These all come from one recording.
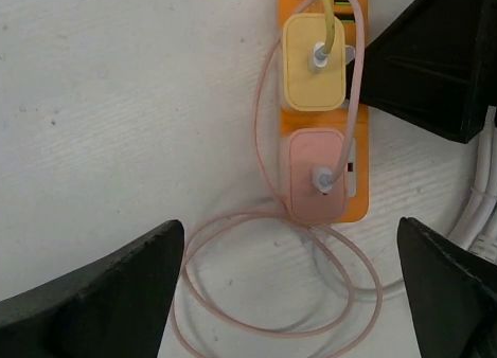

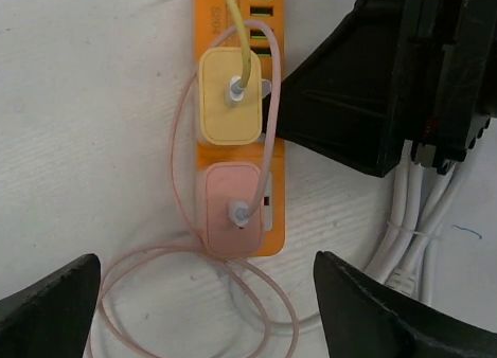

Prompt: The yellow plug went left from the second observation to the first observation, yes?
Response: No.

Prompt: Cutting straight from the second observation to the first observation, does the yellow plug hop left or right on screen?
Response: Right.

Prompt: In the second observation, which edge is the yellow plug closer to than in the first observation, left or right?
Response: Left.

